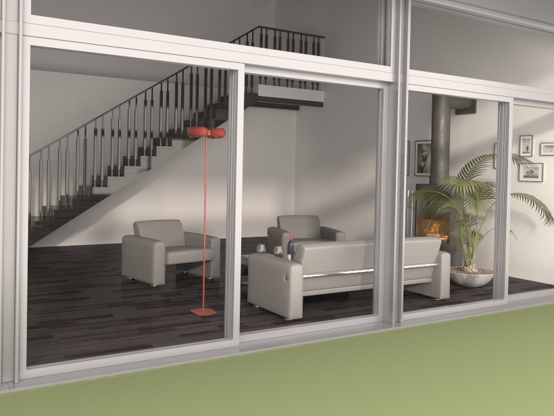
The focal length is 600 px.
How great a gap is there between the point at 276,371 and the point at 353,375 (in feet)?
1.74

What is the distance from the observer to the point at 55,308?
5.96 meters

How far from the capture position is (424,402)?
12.2 feet

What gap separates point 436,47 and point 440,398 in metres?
6.84

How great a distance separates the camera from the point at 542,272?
7.83m

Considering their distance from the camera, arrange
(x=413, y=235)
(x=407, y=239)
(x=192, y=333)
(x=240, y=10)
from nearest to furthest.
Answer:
(x=192, y=333) → (x=407, y=239) → (x=413, y=235) → (x=240, y=10)

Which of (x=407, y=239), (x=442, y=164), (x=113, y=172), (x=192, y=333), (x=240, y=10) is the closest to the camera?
(x=192, y=333)

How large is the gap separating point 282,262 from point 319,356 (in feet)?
4.17

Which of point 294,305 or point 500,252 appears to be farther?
point 500,252

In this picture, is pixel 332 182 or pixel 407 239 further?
pixel 332 182

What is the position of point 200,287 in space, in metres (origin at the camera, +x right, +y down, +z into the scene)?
(-0.90, 0.93, 7.09)

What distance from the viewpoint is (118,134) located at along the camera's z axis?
9.89 meters

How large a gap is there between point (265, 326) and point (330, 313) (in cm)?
81

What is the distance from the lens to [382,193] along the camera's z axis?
216 inches

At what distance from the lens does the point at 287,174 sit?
12.8m

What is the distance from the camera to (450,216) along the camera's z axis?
327 inches

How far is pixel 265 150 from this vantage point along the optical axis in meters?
12.5

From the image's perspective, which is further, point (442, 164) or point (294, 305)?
point (442, 164)

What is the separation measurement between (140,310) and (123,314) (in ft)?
0.65

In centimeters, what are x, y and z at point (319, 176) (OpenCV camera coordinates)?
(86, -65, 1212)

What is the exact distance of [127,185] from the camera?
36.2ft

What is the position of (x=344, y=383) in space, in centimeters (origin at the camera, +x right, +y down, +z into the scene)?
(45, 116, 402)

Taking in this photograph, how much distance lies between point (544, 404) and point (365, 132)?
24.9ft
